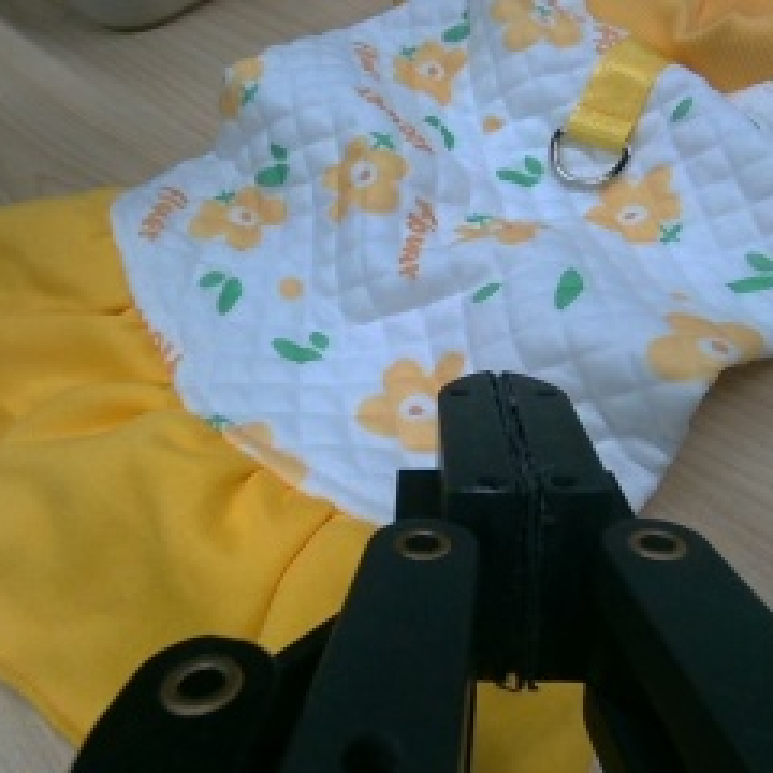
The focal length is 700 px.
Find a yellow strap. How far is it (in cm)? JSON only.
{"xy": [626, 72], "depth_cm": 21.5}
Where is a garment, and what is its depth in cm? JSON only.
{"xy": [230, 314], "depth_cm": 20.0}
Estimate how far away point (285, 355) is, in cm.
18.8
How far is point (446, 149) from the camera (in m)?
0.222
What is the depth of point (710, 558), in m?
0.069
